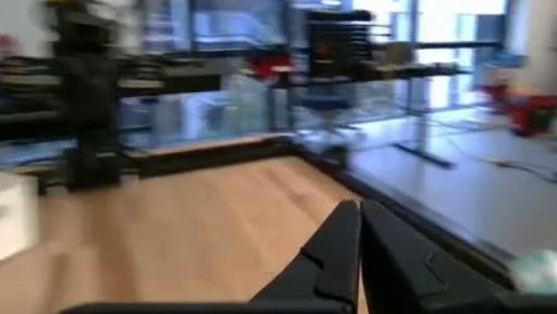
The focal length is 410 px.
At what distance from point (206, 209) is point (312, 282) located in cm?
55.6

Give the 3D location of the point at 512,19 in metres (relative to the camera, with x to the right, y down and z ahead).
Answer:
(2.688, -1.583, 4.333)

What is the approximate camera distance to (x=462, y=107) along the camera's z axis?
15.044 feet

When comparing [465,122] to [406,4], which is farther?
[465,122]

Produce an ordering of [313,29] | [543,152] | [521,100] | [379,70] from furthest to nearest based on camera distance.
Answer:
[521,100] → [543,152] → [379,70] → [313,29]

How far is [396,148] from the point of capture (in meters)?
3.768

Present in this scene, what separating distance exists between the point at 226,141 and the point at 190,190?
0.789 feet

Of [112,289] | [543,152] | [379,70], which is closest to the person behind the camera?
[112,289]

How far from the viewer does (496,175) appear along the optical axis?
10.011ft

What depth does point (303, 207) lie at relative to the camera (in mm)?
600

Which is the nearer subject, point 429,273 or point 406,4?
point 429,273

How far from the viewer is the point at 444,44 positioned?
4.282 m

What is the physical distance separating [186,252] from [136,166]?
306mm

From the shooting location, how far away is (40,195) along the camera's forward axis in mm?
684

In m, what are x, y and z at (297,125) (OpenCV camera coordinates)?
(0.191, -0.310, 3.931)

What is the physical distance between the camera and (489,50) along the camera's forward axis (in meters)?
4.444

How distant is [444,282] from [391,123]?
4316 millimetres

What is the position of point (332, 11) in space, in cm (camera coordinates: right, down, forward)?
(33.3, -89.4, 244.8)

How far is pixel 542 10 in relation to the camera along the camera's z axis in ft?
13.661

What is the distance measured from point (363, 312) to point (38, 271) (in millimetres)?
354

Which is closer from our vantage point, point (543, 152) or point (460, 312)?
point (460, 312)

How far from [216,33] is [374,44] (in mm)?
1490

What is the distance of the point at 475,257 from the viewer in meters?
0.423
